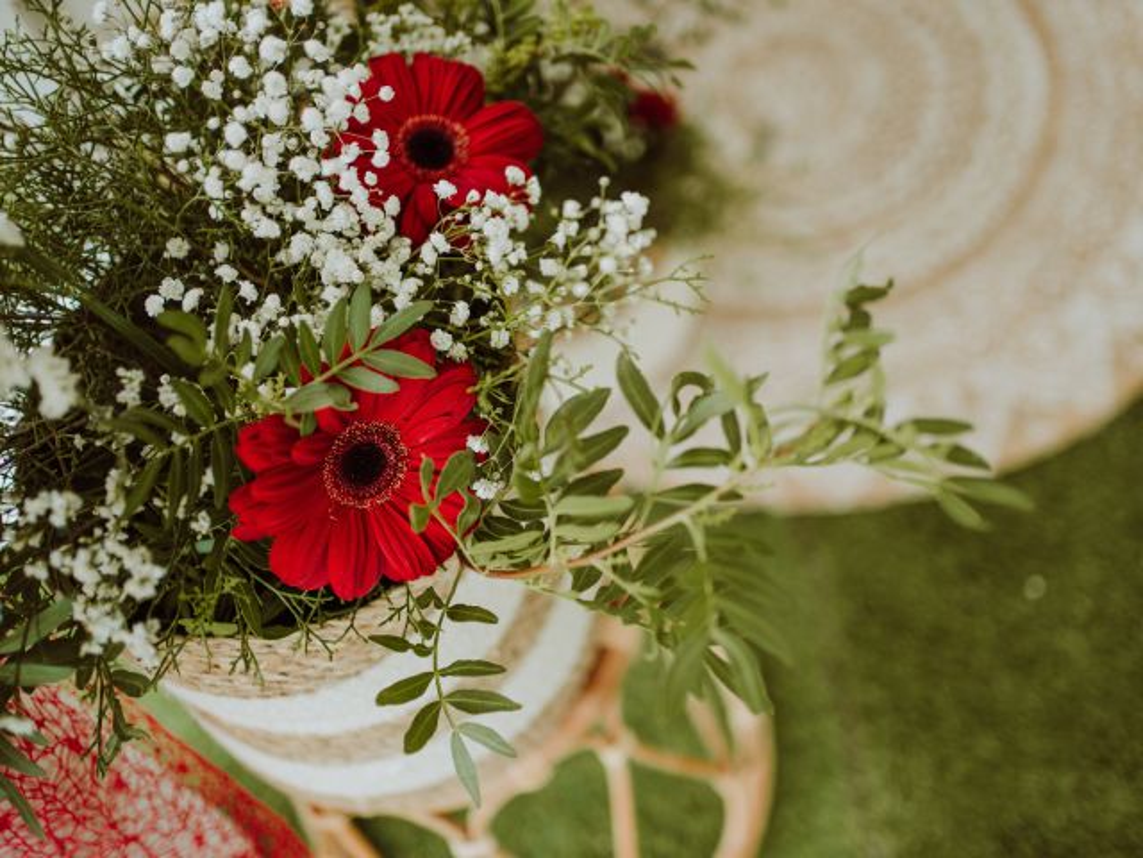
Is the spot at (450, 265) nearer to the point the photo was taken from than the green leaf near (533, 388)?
No.
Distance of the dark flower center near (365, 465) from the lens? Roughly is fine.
I'd say 64 centimeters.
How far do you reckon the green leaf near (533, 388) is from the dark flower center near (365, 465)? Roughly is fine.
It's about 10 centimeters.
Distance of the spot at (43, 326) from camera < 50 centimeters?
No.
